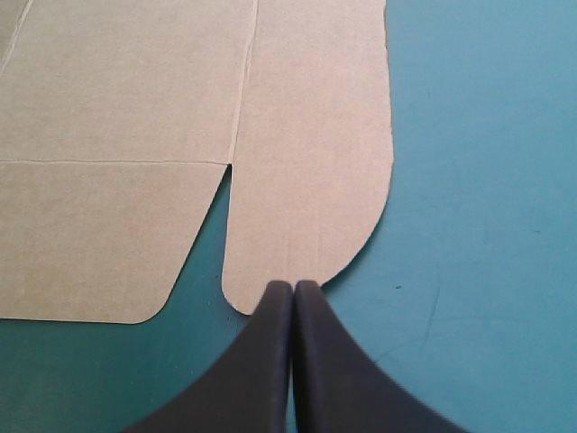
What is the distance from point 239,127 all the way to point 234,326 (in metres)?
0.12

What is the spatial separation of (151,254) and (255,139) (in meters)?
0.09

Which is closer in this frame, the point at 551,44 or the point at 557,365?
the point at 557,365

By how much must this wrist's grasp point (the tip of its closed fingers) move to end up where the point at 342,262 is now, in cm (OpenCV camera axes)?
(2.7, 0.3, 11.1)

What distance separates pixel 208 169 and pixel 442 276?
145 mm

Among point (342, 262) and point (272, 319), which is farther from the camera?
point (342, 262)

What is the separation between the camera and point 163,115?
291 millimetres

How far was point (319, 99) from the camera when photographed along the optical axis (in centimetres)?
28.2

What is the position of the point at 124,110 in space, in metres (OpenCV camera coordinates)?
(-0.108, -0.056, 0.296)

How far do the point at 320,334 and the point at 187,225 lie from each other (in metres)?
0.18

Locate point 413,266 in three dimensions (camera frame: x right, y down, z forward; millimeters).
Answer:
(65, 36, 229)

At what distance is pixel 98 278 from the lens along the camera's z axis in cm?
24.8

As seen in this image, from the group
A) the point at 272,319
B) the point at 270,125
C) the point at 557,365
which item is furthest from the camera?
the point at 270,125

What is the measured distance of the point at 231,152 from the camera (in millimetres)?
273

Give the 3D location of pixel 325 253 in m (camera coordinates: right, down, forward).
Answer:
(0.020, 0.031, 0.237)

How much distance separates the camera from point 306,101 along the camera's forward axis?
11.14 inches

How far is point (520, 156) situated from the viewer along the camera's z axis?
24.9cm

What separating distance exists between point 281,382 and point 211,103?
240 millimetres

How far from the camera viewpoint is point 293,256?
0.786 feet

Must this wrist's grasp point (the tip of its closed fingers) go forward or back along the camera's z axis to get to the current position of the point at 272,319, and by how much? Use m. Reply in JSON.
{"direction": "back", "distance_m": 0.027}

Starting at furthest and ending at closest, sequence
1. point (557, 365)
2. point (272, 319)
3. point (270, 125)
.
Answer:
1. point (270, 125)
2. point (557, 365)
3. point (272, 319)

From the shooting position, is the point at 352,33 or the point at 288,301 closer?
the point at 288,301

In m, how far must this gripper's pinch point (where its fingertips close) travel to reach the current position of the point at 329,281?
0.11

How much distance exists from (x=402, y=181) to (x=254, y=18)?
165 mm

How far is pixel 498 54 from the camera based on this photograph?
283 millimetres

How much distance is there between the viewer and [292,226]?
0.811 feet

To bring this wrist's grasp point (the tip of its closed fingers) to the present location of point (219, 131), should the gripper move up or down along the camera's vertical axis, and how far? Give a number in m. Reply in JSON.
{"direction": "up", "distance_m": 0.073}
